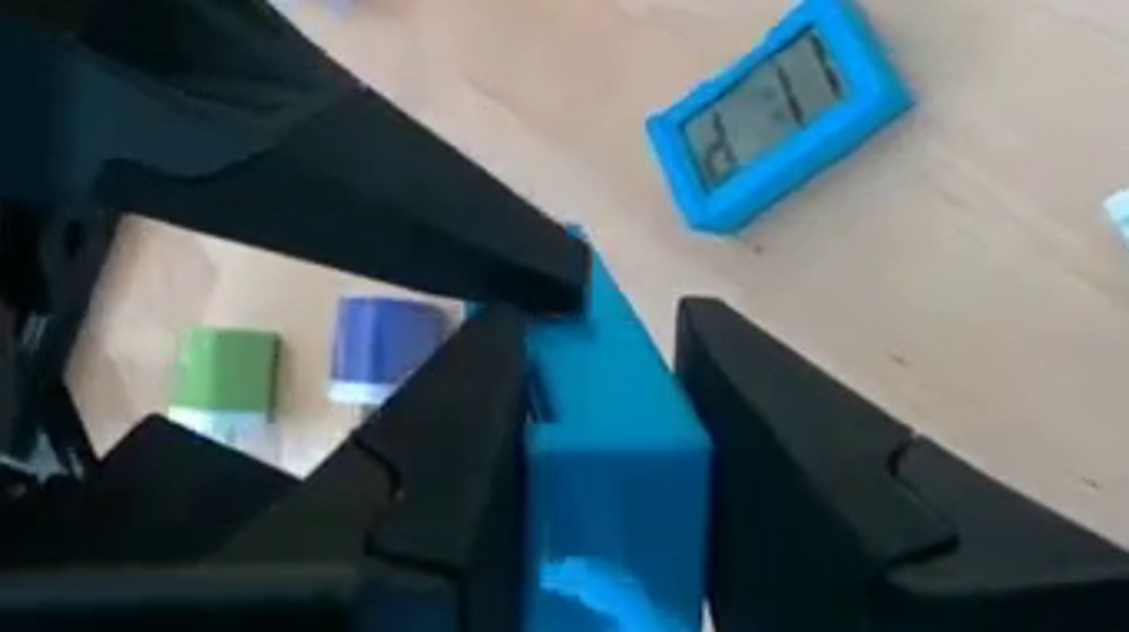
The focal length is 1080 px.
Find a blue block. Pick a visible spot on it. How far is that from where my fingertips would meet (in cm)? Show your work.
Where the fingertips would meet: pixel (612, 349), depth: about 10.9 cm
Blue block: pixel (620, 448), depth: about 8.3 cm
Ahead = object depth - fingertip depth = 8.3 - 10.9 = -2.6 cm
Right of the fingertips: about -0.2 cm
Down from the fingertips: about 0.3 cm
Straight-line distance = sqrt(ahead^2 + right^2 + down^2) = sqrt((-2.6)^2 + (-0.2)^2 + 0.3^2) = 2.6 cm
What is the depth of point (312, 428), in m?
0.412
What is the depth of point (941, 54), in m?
0.252
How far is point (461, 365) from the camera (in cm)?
8.8
